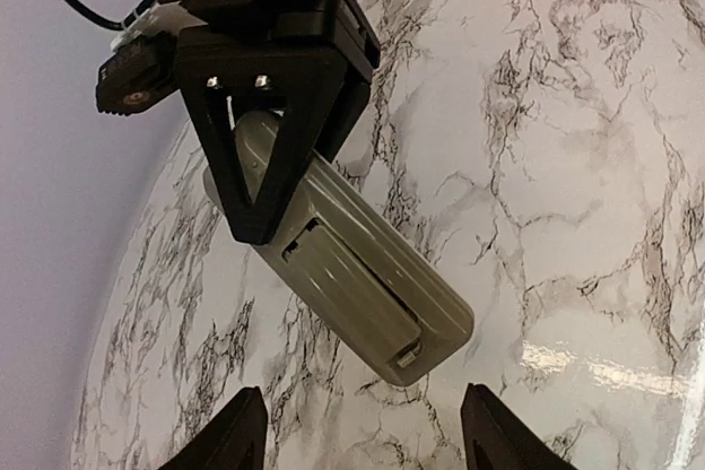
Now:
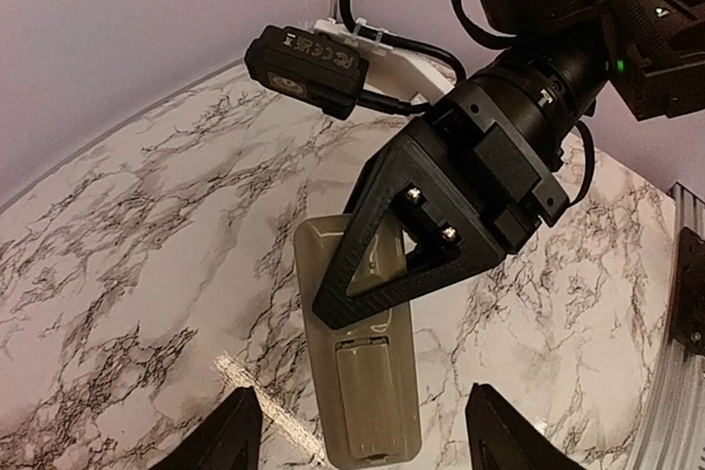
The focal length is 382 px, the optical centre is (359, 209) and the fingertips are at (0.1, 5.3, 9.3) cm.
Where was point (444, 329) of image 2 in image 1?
[471, 164]
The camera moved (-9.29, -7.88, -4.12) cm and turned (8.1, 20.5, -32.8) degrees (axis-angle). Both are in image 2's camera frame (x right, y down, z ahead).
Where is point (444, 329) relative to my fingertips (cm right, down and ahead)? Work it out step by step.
In image 1: (471, 164)
Lens distortion: small
With the camera's turn undone = (471, 164) rotated by (-8.1, -20.5, 32.8) degrees = (329, 244)
Disparity in x = 329 - 444 = -115 px
Pixels from centre = 329 - 359 = -30 px
Depth = (focal length * move right - pixels from centre * move ahead) / disparity = (382 * (-9.29) - (-30) * (-4.12)) / (-115) = (-3548.78 - 123.6) / (-115) = -3672.38 / (-115) = 31.9 cm
Right of the camera: about 7.5 cm
Down from the camera: about 10.6 cm
From the fingertips = (right, down, depth) - fingertips = (7.5, 10.6, 31.9) - (0.1, 5.3, 9.3) = (7.4, 5.3, 22.6) cm
If I closed now, would that point be between the fingertips? no
